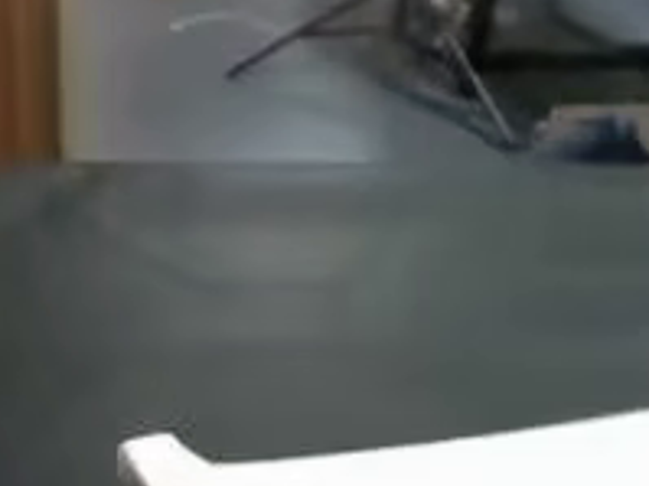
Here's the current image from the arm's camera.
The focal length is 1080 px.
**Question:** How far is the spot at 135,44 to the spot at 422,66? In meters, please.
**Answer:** 0.667 m.

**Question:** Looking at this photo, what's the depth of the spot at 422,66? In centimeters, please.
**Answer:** 255.0 cm.

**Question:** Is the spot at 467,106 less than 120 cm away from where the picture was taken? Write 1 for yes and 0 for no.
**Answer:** 0

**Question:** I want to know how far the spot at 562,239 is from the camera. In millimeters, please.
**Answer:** 464 mm.

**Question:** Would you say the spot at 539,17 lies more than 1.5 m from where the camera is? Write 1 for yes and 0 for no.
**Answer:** 1

